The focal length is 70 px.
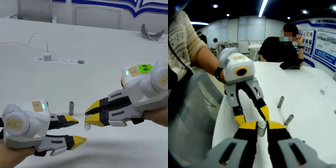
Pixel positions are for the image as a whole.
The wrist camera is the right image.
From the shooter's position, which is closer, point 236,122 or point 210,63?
point 236,122

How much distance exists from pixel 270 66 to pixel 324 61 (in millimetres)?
2257

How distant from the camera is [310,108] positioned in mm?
244

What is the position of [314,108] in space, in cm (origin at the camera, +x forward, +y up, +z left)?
(23.8, -11.6, -29.1)

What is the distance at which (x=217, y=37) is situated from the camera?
148.80 inches

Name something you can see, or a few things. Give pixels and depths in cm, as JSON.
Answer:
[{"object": "dark-clothed person", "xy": [284, 52], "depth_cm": 67.2}]

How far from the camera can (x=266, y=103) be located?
0.969 feet

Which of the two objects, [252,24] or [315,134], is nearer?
[315,134]

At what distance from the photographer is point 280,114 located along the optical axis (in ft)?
0.804

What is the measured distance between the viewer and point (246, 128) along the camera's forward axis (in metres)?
0.077

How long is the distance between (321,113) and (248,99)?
1.175 ft

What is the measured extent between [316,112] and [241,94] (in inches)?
14.63

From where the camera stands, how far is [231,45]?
4.069 metres

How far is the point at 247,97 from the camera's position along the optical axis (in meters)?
0.325

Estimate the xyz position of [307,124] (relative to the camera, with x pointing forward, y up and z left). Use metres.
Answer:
(0.186, -0.154, -0.200)

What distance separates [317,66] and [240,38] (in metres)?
4.315

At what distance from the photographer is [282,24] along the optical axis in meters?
3.270

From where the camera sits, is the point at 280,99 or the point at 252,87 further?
the point at 280,99
